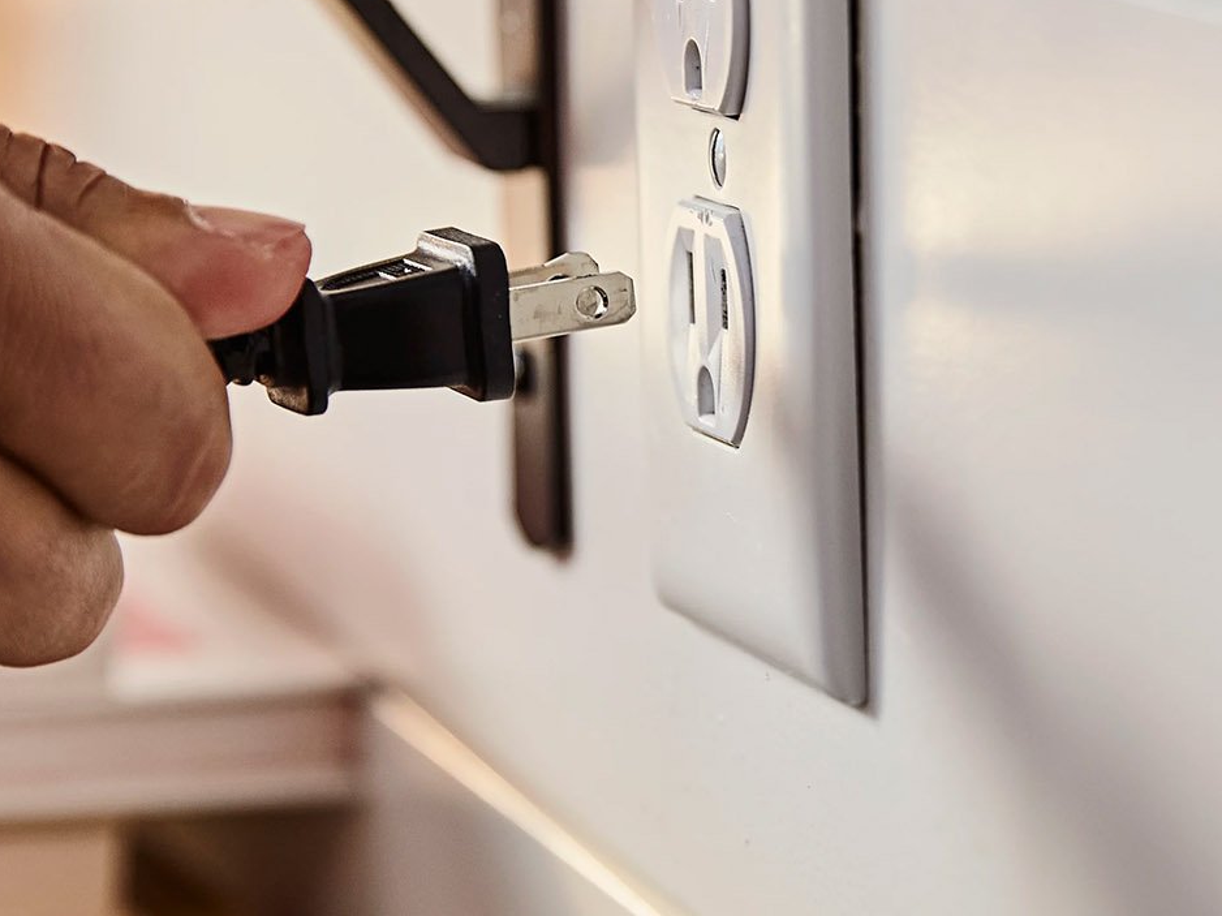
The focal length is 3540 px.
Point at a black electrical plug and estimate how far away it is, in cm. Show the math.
Position in the image: (425, 323)
Edge pixels: (219, 364), (629, 283)
Span in pixels = √((629 - 219)² + (364 - 283)²) = 418 px
Physical span ≈ 4.6 cm
Distance from the camera = focal length · physical span / span in pixels = 3540 · 4.6 / 418 = 39.0 cm
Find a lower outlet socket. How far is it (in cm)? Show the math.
Position in the image: (713, 318)
Edge pixels: (705, 198), (717, 438)
Span in pixels = √((717 - 705)² + (438 - 198)²) = 240 px
Physical span ≈ 2.8 cm
Distance from the camera = focal length · physical span / span in pixels = 3540 · 2.8 / 240 = 41.3 cm
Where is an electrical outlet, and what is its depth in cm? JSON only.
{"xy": [752, 147], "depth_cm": 40.7}
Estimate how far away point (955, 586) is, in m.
0.389
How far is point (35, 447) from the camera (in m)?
0.351
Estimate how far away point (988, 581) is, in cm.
38.3
